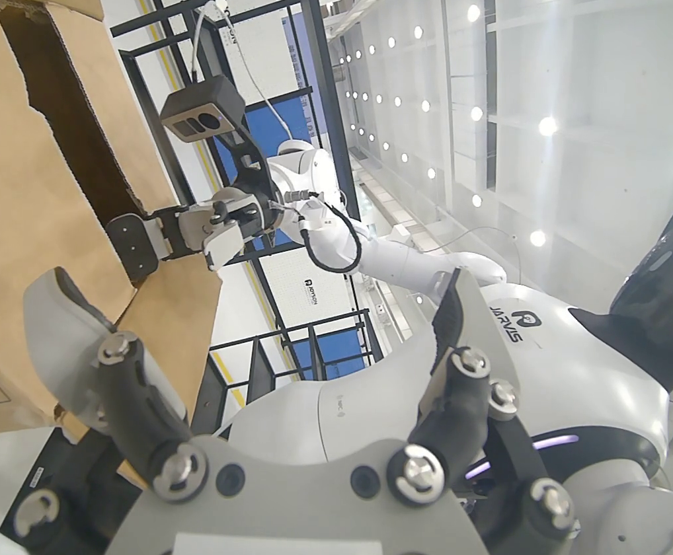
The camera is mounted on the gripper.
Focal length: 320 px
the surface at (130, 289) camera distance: 257 millimetres
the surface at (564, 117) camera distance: 4156 millimetres
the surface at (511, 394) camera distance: 87 millimetres
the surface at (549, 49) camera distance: 3913 millimetres
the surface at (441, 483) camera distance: 60 millimetres
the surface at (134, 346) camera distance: 75 millimetres
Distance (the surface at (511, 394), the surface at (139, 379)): 93 millimetres
